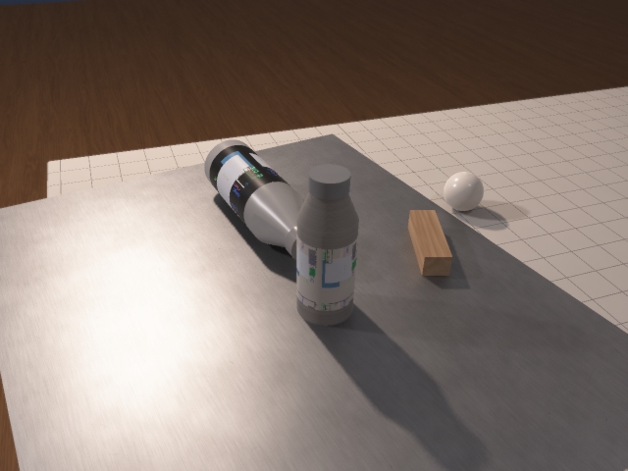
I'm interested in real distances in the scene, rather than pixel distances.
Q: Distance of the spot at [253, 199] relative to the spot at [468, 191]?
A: About 21.6cm.
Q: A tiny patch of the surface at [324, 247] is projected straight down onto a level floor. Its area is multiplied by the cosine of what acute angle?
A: About 89°.
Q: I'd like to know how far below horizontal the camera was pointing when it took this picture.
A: About 33°.
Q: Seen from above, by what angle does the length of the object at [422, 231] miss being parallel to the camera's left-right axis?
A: About 89°.
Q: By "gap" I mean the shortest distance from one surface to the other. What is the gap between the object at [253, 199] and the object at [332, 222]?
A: About 2.4cm.
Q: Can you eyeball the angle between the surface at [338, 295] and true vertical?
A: About 0°.
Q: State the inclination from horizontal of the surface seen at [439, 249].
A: About 0°.
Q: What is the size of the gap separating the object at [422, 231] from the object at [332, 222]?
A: About 7.4cm.
